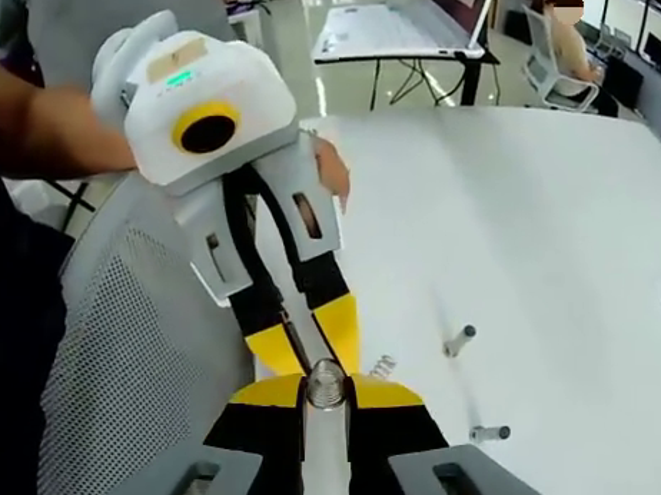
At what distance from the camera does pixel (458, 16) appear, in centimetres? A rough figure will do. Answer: The camera is 36 cm from pixel (458, 16).
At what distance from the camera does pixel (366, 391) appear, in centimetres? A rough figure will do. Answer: The camera is 10 cm from pixel (366, 391).
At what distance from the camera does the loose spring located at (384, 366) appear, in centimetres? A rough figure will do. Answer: The camera is 27 cm from the loose spring located at (384, 366).
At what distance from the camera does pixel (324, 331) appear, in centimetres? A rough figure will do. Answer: The camera is 15 cm from pixel (324, 331).
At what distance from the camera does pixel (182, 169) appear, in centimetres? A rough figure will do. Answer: The camera is 12 cm from pixel (182, 169).
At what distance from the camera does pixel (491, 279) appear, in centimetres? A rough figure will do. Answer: The camera is 31 cm from pixel (491, 279).
